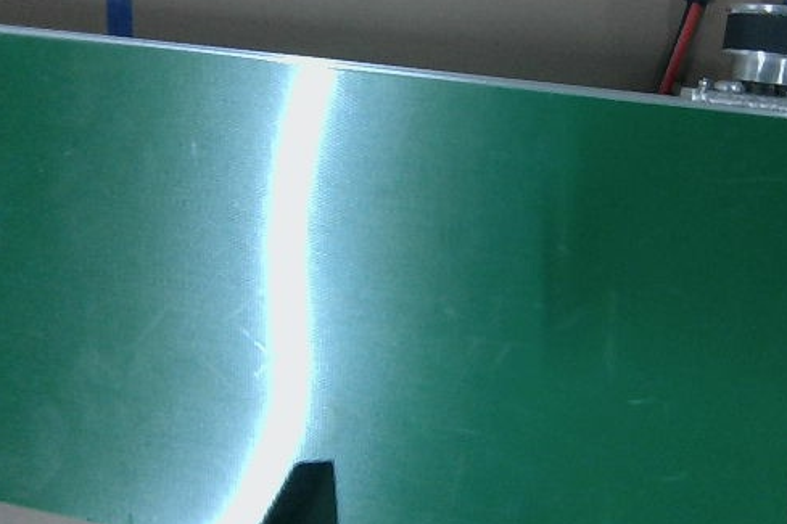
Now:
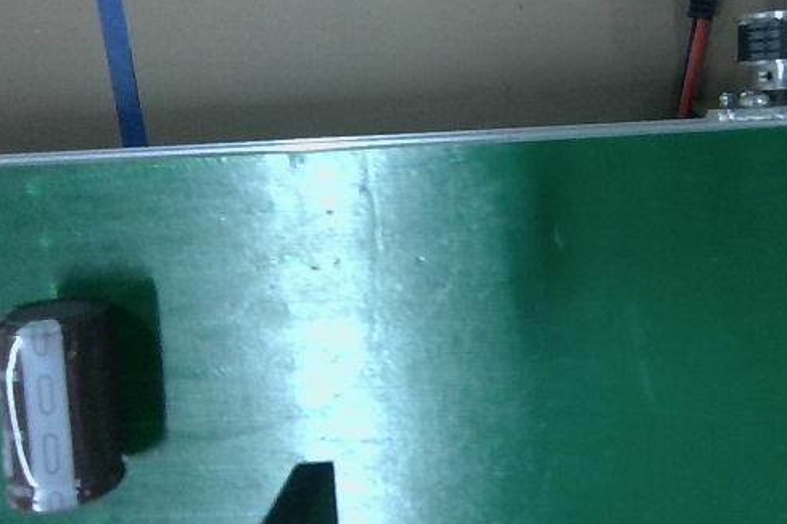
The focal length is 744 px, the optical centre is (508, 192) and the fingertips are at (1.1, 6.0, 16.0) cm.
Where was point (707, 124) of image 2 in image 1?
[683, 102]
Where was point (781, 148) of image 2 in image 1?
[750, 135]
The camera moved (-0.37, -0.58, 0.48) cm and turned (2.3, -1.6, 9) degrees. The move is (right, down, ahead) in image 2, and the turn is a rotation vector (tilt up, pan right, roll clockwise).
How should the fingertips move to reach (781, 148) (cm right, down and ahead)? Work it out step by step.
In image 1: (750, 135)
Lens distortion: small
Corrected for the turn = (750, 135) rotated by (-2.3, 1.6, -9) degrees = (763, 125)
Shift in y = 125 − 148 = -23 px
Pixels from centre = 125 − 192 = -67 px
Depth = (focal length × move down − pixels from centre × move ahead) ÷ shift = (744 × (-0.58) − (-67) × 0.48) ÷ (-23) = (-431.52 − (-32.16)) ÷ (-23) = -399.36 ÷ (-23) = 17.4 cm
Right of the camera = (x − centre x) × depth ÷ focal length = (781 − 508) × 17.4 ÷ 744 = 6.4 cm
Down from the camera = (y − centre y) × depth ÷ focal length = (148 − 192) × 17.4 ÷ 744 = -1.0 cm
From the fingertips = (right, down, depth) − fingertips = (6.4, -1.0, 17.4) − (1.1, 6.0, 16.0) = (5.3, -7.0, 1.4) cm
Between the fingers? no
